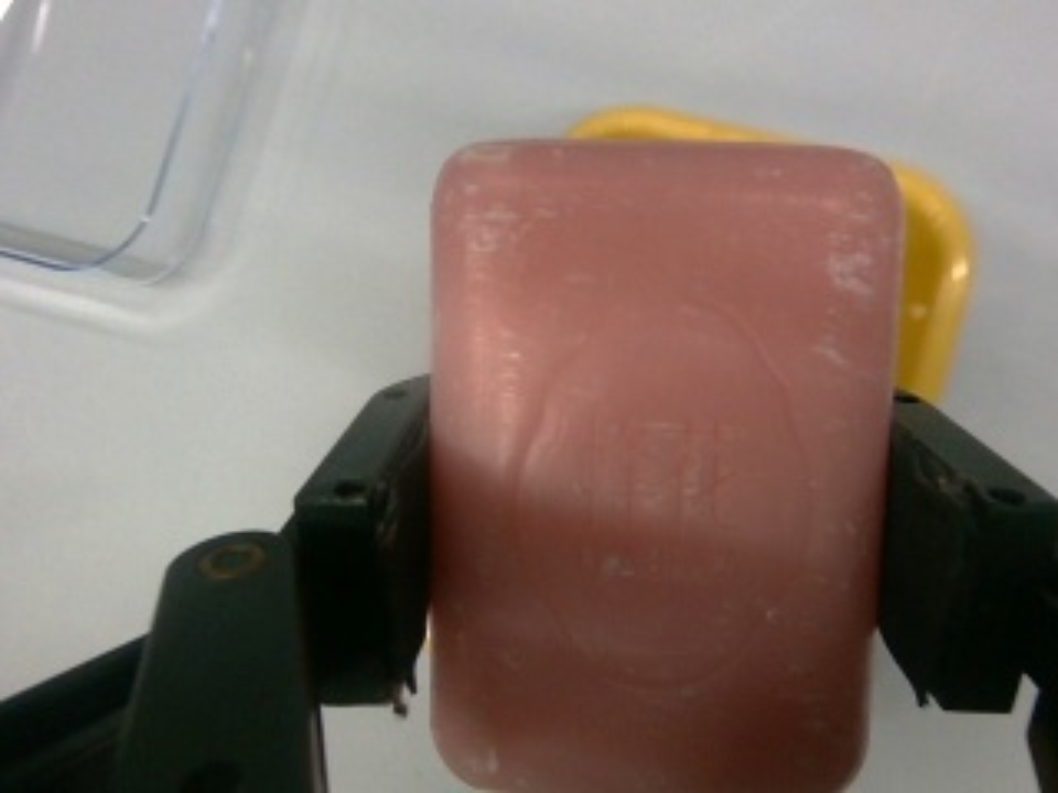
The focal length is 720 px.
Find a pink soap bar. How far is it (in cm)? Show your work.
Location: (669, 272)
Edge pixels: (433, 464), (883, 471)
Size in the image = √((883 - 433)² + (471 - 464)²) = 450 px
Real size ≈ 4.6 cm
Depth = focal length · real size / size in the image = 720 · 4.6 / 450 = 7.4 cm
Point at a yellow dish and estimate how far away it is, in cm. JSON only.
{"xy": [937, 223], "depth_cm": 14.5}
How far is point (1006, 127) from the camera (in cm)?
18.1
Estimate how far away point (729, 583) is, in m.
0.070
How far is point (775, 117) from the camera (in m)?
0.189
